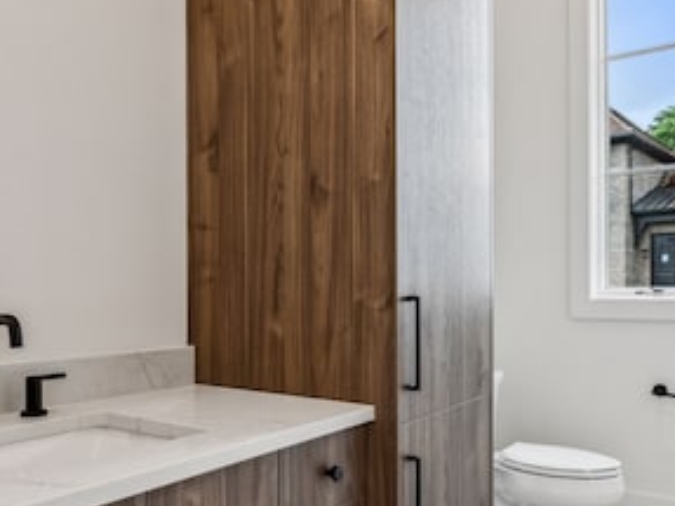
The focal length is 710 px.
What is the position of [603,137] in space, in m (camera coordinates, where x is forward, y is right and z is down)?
(3.20, 1.14, -0.49)

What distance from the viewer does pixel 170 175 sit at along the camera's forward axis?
5.81ft

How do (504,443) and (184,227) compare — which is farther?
(504,443)

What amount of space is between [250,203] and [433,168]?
16.9 inches

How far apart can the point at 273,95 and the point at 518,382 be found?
2.10 meters

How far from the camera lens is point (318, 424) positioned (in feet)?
4.28

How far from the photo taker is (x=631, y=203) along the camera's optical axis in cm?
313

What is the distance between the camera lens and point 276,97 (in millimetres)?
1640

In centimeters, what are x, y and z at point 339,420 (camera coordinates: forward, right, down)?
(137, 0, 33)

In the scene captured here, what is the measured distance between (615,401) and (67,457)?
2429 millimetres

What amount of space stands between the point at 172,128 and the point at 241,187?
9.9 inches

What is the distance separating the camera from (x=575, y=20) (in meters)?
3.21

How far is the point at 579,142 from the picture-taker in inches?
124

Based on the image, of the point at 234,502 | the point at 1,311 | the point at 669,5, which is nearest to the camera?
the point at 234,502

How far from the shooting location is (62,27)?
1.54m

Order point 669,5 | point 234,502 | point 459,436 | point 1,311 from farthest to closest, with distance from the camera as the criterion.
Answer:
point 669,5, point 459,436, point 1,311, point 234,502

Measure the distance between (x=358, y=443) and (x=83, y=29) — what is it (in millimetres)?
1090

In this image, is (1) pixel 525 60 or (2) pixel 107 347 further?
(1) pixel 525 60

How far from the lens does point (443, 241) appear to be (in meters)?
1.66

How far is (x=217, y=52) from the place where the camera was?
1759 mm

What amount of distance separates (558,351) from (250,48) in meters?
2.09

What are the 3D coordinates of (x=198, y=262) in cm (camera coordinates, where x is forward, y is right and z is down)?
(178, -35, 3)

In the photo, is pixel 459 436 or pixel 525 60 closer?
pixel 459 436
